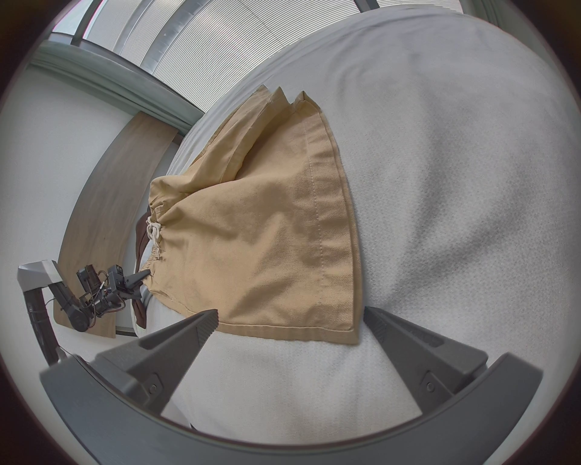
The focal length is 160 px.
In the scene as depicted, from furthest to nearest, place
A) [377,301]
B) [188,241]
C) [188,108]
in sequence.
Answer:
[188,108], [188,241], [377,301]

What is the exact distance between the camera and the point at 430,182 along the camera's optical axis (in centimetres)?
6.7

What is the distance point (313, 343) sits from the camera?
0.082 meters

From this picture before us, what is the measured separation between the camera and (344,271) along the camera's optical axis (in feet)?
0.280

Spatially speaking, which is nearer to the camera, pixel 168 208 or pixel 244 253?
pixel 244 253

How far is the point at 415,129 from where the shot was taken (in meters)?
0.077

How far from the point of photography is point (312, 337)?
8.3cm

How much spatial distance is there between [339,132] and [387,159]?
0.053 m

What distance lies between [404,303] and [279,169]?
13.9 cm

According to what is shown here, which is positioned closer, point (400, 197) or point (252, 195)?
point (400, 197)

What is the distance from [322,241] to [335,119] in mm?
116

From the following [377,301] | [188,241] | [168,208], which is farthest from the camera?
[168,208]

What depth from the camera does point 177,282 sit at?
21.7 centimetres

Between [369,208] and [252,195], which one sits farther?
[252,195]

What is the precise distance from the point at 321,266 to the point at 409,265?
0.164ft

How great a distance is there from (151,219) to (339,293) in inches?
17.60

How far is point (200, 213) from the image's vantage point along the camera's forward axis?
172 mm

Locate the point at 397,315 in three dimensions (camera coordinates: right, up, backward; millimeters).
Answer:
(53, -41, -63)

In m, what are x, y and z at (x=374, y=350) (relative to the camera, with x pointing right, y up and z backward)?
(0.042, -0.059, -0.062)

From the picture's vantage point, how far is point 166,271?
10.15 inches

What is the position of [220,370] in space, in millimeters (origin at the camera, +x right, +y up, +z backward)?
(-69, -136, -116)

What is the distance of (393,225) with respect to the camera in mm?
76

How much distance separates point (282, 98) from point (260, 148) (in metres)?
0.064
